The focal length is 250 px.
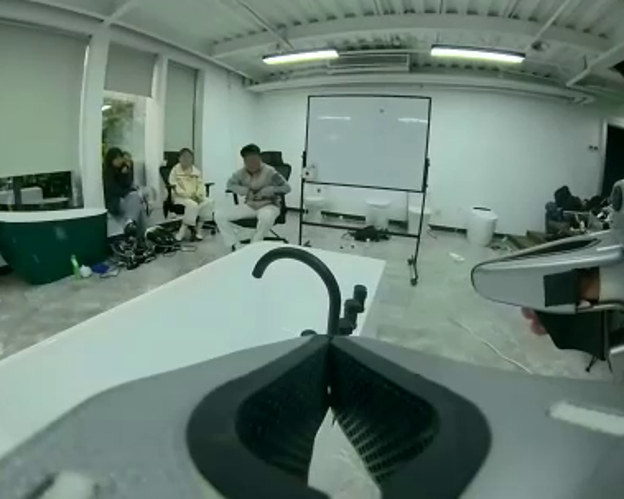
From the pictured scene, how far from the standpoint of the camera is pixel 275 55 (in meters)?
2.825

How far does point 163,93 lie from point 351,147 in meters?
2.739

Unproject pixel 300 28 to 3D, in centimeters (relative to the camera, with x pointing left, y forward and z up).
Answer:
(18.1, 237.4, 270.6)

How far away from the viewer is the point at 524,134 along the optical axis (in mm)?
2897

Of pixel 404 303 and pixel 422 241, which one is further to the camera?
pixel 422 241

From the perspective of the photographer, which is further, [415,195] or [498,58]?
[415,195]

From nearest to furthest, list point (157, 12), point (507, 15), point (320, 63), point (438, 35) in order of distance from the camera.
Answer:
point (507, 15), point (157, 12), point (438, 35), point (320, 63)

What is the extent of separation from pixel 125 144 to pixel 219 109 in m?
1.677

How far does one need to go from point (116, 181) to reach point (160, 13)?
2.084 meters

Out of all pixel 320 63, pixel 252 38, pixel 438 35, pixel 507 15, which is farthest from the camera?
pixel 320 63

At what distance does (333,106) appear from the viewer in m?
2.092

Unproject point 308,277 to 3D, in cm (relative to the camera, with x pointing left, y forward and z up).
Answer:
(1.8, 132.0, -14.9)

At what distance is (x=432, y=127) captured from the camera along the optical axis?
3.431 m

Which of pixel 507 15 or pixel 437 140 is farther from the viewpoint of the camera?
pixel 437 140

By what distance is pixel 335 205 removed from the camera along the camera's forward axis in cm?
446.2

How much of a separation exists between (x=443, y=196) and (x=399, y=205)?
0.756 m

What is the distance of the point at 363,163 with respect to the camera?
2.184 metres

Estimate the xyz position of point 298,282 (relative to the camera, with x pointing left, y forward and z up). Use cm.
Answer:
(7.1, 134.1, -17.8)

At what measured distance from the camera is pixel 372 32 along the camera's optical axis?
6.992ft

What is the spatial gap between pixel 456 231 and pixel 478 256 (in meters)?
1.114

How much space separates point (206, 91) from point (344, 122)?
2.713 meters

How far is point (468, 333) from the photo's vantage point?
1459 mm

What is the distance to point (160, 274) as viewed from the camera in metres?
2.094
